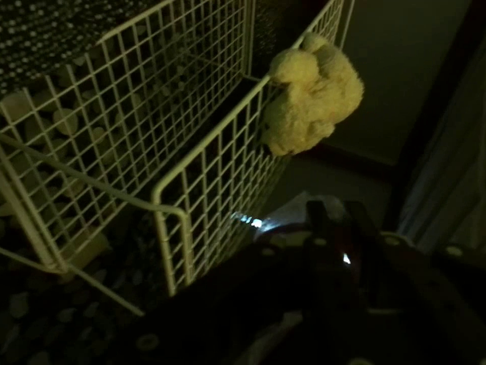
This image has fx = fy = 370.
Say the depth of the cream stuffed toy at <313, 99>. 40.9 centimetres
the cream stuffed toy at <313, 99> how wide 9.5 centimetres
